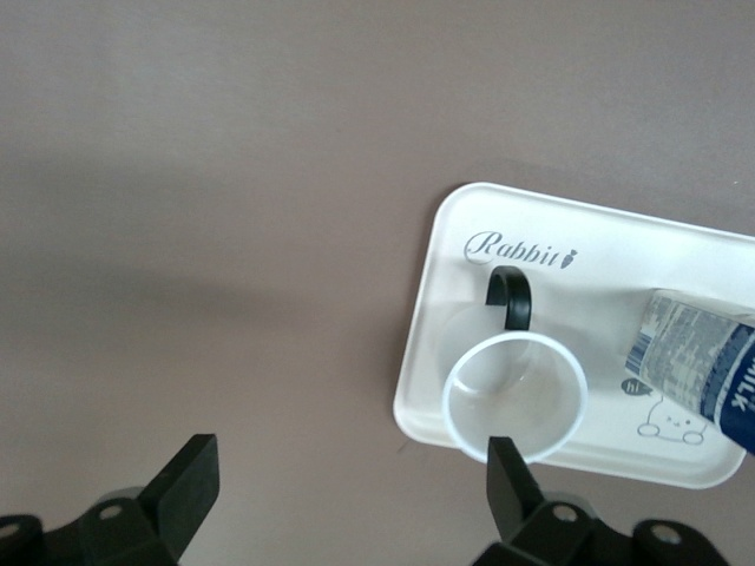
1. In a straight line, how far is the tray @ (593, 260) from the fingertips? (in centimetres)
28.0 cm.
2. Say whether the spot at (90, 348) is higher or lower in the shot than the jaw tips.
Higher.
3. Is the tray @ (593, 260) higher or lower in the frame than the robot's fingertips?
Higher.
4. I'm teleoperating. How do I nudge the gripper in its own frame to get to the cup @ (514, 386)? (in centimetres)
Right by 12.2 cm, down by 4.0 cm and forward by 21.8 cm.
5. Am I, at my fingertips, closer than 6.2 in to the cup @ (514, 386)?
Nope.
